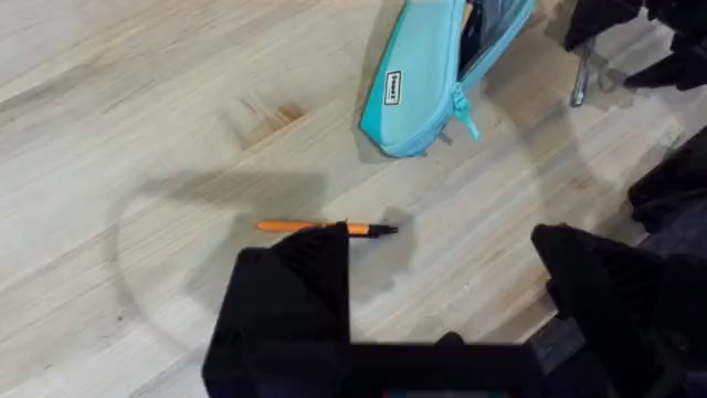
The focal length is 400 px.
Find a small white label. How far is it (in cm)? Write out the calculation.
Pixel: (393, 76)
Opposite edges: (393, 72), (393, 104)
Span in the image = 104 - 72 = 32 px
Actual span: about 3.2 cm
Distance = focal length * actual span / span in the image = 400 * 3.2 / 32 = 40.0 cm
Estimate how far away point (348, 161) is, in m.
0.427
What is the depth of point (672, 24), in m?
0.403
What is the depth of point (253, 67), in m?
0.402
